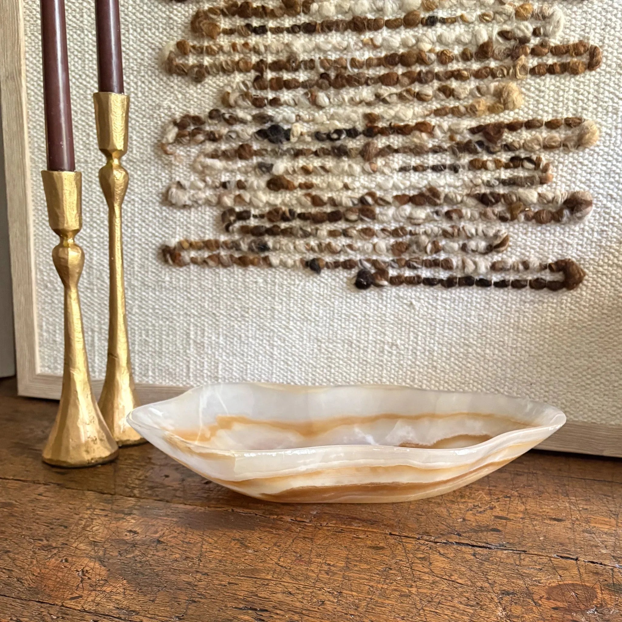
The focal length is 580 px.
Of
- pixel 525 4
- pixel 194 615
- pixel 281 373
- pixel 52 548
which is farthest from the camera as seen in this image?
pixel 281 373

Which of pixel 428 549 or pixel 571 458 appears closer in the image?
pixel 428 549

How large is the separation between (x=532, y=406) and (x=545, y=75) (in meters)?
0.29

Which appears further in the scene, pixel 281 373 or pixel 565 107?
pixel 281 373

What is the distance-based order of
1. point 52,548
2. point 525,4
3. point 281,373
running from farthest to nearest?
point 281,373
point 525,4
point 52,548

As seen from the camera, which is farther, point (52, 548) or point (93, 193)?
point (93, 193)

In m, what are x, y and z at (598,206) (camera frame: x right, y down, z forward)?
(0.25, -0.09, 0.51)

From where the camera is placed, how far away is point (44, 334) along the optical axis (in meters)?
0.66

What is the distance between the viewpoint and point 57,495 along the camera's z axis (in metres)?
0.43

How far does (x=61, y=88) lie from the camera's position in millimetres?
448

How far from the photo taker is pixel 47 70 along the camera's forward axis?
0.45 meters

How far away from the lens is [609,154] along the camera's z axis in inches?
19.8

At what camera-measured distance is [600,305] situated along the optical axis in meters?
0.52

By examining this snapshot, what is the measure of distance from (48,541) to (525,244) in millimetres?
449

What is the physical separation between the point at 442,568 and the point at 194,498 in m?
0.18

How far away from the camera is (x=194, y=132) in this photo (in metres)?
0.58

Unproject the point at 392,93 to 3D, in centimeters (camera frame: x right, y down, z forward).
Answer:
(8, -20, 54)

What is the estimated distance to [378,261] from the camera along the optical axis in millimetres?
562

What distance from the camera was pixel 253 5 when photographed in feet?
1.84

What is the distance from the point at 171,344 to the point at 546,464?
15.4 inches

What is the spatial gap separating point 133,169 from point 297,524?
1.33 feet

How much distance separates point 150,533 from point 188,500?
51 mm

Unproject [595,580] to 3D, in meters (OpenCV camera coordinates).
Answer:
(0.16, 0.15, 0.33)
